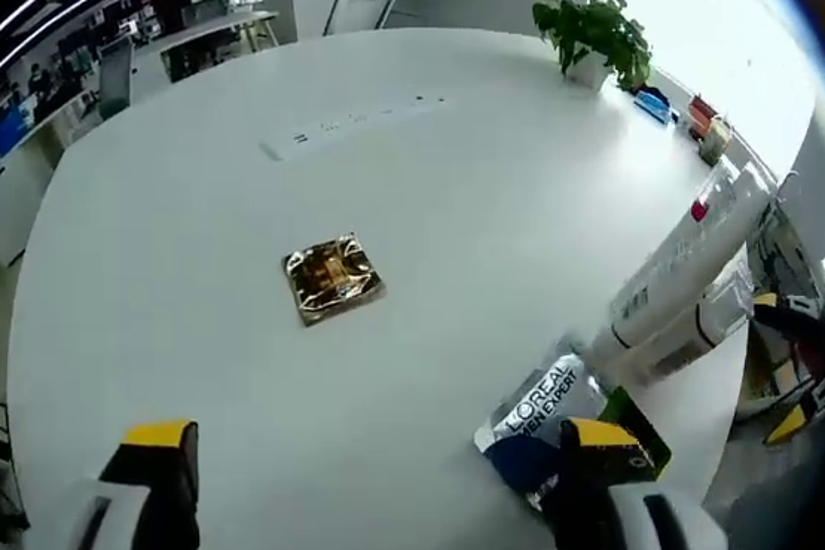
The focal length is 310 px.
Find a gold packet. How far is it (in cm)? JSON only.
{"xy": [333, 278], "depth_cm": 23.3}
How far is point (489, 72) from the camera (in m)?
0.533
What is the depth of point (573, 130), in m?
0.401
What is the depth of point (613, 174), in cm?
33.5
